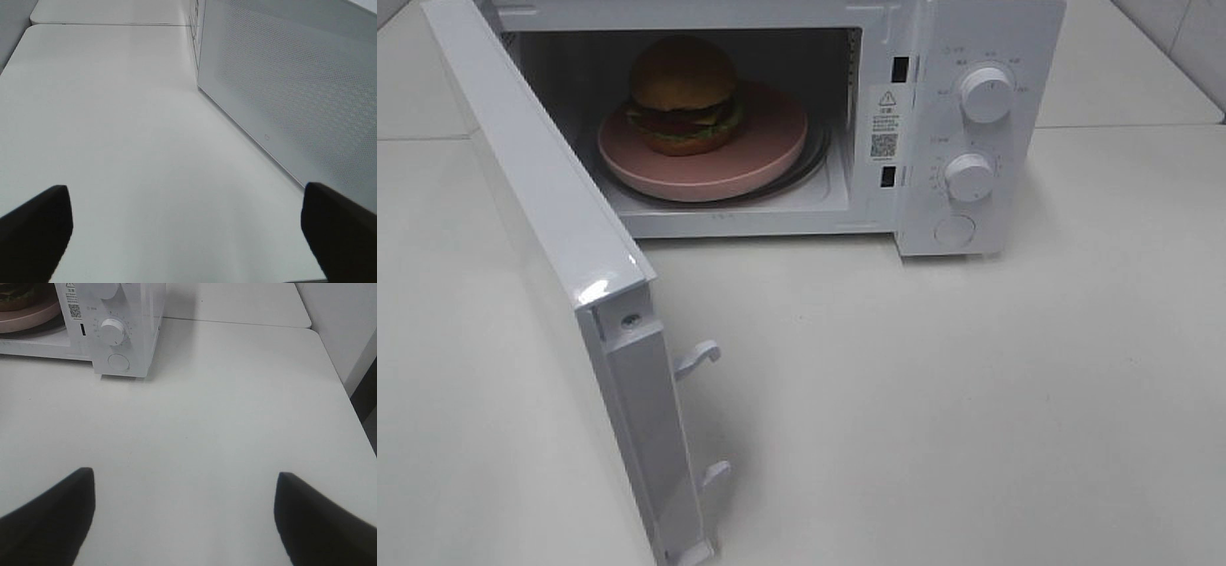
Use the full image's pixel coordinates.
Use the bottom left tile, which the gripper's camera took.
I need to know which of point column 232, row 492 and point column 272, row 406 is farther from the camera.
Answer: point column 272, row 406
Of the plate at column 29, row 318 and point column 174, row 300, which lies nearer to the camera?
Answer: plate at column 29, row 318
Estimate how far from the lens point column 121, row 421 is. [meters] Number only.
Answer: 0.460
What is the distance between the camera and point column 365, row 439? [meters] Number only.
Answer: 0.459
What is the true 3D distance from the plate at column 29, row 318 to point column 272, row 406? [meters] Number only.
Answer: 0.441
